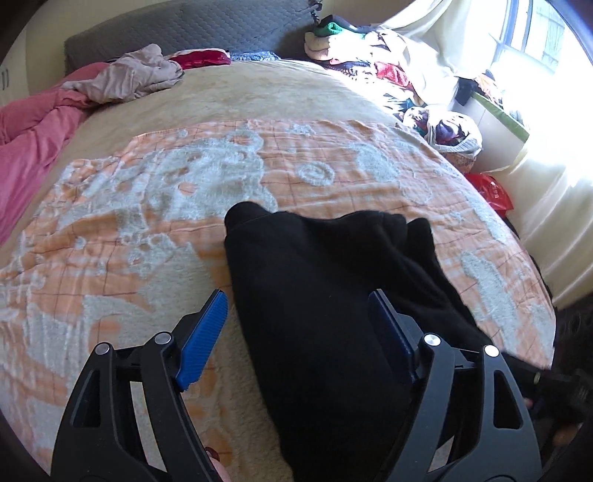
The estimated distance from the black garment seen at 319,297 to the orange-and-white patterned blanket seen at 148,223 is 0.22 metres.
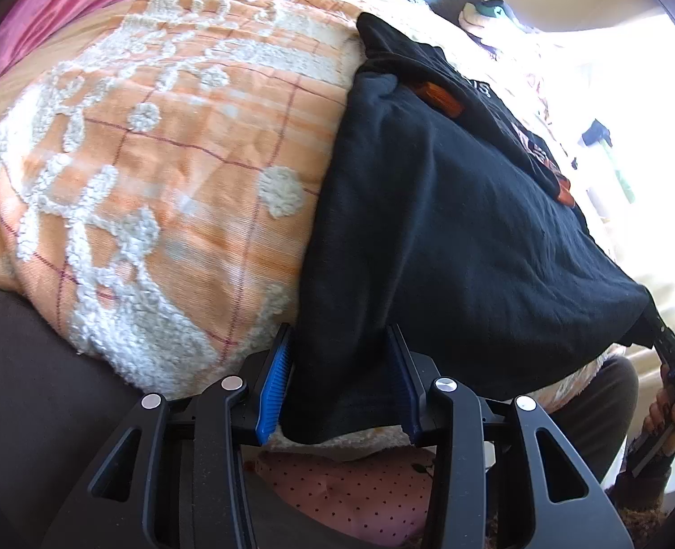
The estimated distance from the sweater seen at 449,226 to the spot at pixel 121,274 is 0.16 metres.
